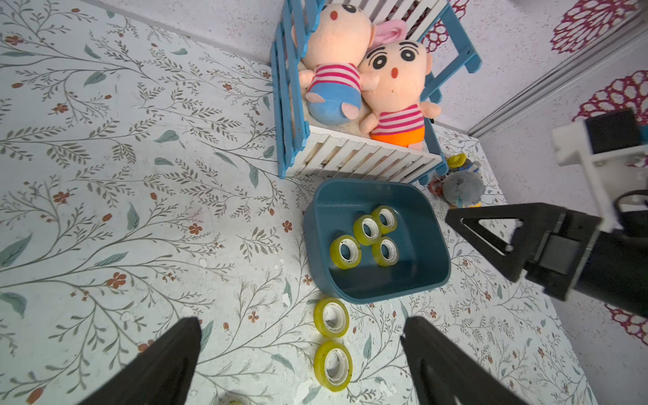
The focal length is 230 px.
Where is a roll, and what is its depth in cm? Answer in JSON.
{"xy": [331, 365], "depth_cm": 29.9}
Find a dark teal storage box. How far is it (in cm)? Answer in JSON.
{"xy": [345, 198], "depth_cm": 40.2}
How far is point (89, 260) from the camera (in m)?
0.238
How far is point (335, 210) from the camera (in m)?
0.402
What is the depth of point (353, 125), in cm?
41.3
